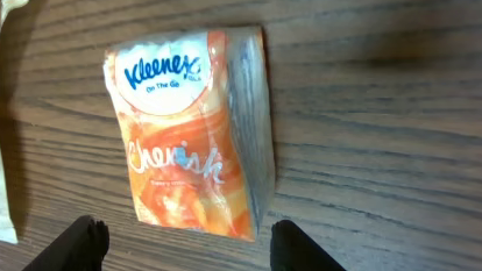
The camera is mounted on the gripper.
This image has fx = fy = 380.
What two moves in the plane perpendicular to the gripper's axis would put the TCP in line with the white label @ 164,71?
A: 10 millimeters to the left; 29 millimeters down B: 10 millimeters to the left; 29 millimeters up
B
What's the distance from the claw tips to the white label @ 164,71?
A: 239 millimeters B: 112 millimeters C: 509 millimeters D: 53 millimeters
D
